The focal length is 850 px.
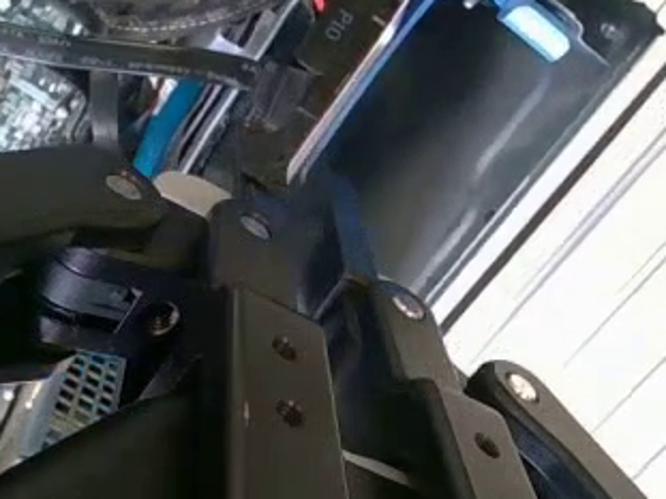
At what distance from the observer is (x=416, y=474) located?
0.094 meters

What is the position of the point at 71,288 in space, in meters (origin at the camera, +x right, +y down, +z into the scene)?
(-0.032, 0.005, 0.100)

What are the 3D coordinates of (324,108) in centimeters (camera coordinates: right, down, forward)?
(-0.2, -3.4, 20.3)

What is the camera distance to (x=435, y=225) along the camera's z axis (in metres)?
0.239

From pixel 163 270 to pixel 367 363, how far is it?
31 mm

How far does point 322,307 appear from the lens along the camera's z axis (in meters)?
0.131

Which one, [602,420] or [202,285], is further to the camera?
[602,420]

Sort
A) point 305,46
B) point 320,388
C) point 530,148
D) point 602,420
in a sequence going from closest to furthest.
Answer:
1. point 320,388
2. point 305,46
3. point 530,148
4. point 602,420

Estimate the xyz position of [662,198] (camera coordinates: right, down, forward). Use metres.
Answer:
(0.147, -0.023, 0.393)

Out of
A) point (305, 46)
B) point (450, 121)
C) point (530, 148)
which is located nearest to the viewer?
point (305, 46)

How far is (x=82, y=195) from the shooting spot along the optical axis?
0.335 ft

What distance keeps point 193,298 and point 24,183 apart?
0.025 m

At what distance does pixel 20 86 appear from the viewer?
32.1 cm

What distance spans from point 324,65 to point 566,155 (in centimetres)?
5.9

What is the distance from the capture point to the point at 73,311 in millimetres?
102

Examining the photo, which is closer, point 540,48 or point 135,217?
point 135,217

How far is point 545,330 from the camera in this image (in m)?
0.420

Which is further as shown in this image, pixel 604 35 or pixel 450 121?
pixel 450 121

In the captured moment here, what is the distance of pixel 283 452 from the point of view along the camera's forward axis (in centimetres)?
7.8

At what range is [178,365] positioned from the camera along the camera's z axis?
9.9cm

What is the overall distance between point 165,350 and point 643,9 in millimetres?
132

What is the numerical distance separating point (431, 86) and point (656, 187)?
0.152 m
